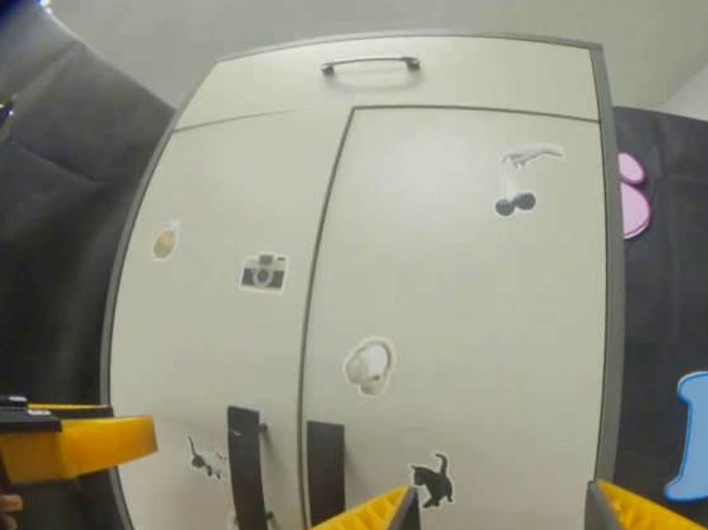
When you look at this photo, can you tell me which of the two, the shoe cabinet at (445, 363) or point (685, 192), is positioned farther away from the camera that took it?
point (685, 192)

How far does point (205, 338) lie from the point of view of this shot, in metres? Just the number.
0.38

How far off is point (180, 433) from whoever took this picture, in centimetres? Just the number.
36

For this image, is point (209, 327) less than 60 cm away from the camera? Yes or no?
Yes.

